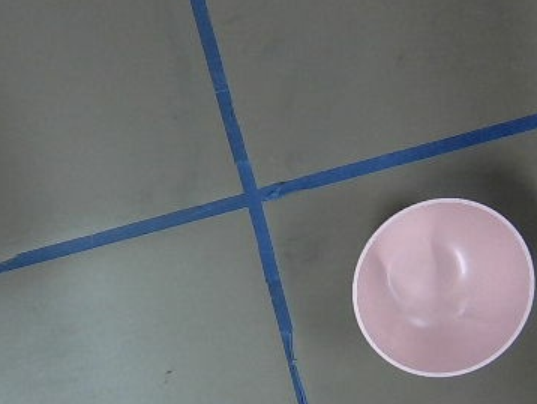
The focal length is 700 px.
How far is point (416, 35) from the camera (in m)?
0.477
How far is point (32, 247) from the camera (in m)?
0.500
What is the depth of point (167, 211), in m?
0.497
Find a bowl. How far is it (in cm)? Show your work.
Position in the image: (443, 295)
Endpoints: (353, 287), (533, 287)
Span in the image = 533 − 353 = 180 px
Actual span ≈ 11.9 cm
Distance from the camera = focal length × actual span ÷ span in the image = 700 × 11.9 ÷ 180 = 46.3 cm
